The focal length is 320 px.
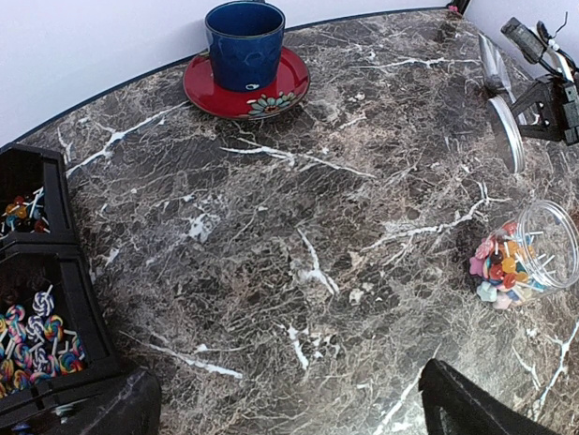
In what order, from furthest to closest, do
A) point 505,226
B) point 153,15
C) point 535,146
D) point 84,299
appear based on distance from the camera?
point 535,146
point 153,15
point 505,226
point 84,299

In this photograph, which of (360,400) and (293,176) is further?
(293,176)

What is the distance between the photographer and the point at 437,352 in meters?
0.265

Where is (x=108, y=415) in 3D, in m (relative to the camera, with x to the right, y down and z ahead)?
(-0.045, 0.049, 0.061)

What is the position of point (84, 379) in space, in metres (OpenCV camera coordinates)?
(-0.146, 0.116, 0.177)

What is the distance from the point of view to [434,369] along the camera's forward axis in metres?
0.086

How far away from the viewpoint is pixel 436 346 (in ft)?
0.877

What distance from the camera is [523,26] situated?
23.6cm

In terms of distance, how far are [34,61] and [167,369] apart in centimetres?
38.9

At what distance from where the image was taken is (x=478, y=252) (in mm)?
291

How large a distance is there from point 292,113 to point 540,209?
0.951ft

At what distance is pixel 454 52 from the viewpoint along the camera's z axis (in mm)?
484

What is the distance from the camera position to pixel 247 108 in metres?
0.357

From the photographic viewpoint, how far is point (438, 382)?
8.0 cm

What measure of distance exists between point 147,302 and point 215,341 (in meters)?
0.071

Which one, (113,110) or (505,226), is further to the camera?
(113,110)

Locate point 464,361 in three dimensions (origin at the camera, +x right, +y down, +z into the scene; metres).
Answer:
(0.172, 0.140, 0.262)

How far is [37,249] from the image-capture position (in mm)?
208

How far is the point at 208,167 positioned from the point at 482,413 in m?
0.316

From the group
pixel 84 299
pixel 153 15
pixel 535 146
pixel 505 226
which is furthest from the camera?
pixel 535 146

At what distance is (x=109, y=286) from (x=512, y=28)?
48.4 cm

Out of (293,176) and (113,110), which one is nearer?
(293,176)

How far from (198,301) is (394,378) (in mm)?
189
